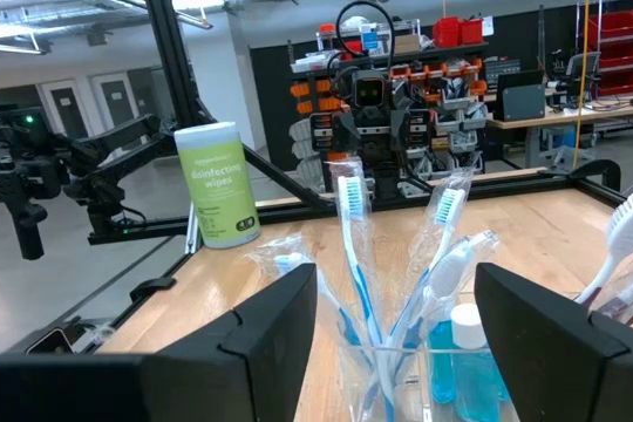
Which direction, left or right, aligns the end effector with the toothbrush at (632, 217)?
right
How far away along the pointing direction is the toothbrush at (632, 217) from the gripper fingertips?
70 millimetres
